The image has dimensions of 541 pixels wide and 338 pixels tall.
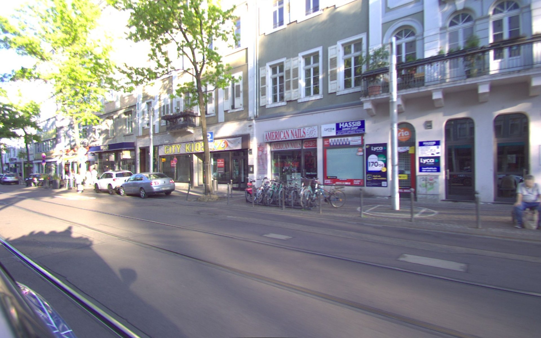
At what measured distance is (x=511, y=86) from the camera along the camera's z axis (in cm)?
1016

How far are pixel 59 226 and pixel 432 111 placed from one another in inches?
542

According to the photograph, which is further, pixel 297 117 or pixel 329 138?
pixel 297 117

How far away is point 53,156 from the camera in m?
40.4

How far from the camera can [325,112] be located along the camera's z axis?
48.2 ft

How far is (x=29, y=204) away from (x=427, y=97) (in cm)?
1903

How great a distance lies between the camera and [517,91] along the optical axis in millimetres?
10039

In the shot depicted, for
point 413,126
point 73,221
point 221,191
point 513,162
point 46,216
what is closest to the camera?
point 73,221

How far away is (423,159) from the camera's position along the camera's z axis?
11872 millimetres

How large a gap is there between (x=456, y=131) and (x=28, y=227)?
49.6 feet

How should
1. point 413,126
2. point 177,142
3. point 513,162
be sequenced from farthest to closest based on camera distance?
1. point 177,142
2. point 413,126
3. point 513,162

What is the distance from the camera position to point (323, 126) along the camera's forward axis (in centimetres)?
1461

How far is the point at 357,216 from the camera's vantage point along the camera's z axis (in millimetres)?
9138

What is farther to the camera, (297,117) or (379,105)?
(297,117)

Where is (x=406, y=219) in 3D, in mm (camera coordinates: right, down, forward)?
(4177, 1494, 8356)

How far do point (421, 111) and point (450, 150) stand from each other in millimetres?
1969

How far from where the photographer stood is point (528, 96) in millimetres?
9870

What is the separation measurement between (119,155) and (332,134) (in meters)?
24.9

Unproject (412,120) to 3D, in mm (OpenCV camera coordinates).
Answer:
(6317, -1994, 12143)

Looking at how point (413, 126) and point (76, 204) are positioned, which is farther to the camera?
point (76, 204)

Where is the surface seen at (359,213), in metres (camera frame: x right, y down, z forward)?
(3.22, 1.53, 9.66)

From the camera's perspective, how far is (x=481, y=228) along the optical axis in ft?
23.1

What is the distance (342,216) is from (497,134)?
6.97 metres
